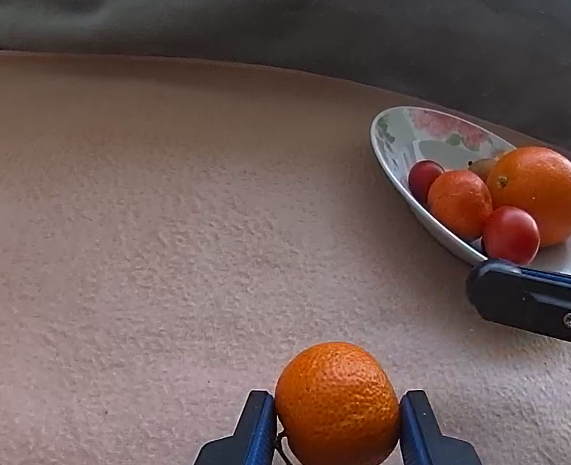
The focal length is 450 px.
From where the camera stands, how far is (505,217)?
0.209 m

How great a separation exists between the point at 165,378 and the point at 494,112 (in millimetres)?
392

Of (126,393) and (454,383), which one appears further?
(454,383)

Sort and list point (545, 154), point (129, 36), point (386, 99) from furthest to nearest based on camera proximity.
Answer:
point (386, 99) > point (129, 36) > point (545, 154)

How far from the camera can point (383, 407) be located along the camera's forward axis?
0.337 feet

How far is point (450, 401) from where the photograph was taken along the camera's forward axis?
16.0cm

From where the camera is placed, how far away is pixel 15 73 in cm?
26.2

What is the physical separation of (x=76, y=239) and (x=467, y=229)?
0.193 m

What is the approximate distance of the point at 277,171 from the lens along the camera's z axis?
9.91 inches

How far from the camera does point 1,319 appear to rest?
0.141 meters

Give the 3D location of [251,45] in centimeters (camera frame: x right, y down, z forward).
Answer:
(-2.7, -13.6, 30.6)

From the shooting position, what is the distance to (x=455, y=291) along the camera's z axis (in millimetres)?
218

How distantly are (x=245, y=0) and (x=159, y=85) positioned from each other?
8.2 centimetres

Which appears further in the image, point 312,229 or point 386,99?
point 386,99

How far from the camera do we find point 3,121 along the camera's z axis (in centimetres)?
22.6

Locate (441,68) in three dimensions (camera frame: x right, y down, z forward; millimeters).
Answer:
(129, -144, 351)

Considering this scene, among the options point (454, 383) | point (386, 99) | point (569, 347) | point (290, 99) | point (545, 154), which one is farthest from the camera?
point (386, 99)

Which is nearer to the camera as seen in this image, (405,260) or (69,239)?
(69,239)

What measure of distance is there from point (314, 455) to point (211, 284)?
0.094 meters

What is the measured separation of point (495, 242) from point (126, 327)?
0.176 meters

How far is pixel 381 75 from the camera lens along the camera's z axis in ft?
1.142

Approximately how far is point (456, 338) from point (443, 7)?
25.9 centimetres

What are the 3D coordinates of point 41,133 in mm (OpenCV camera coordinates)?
(-141, -60, 225)
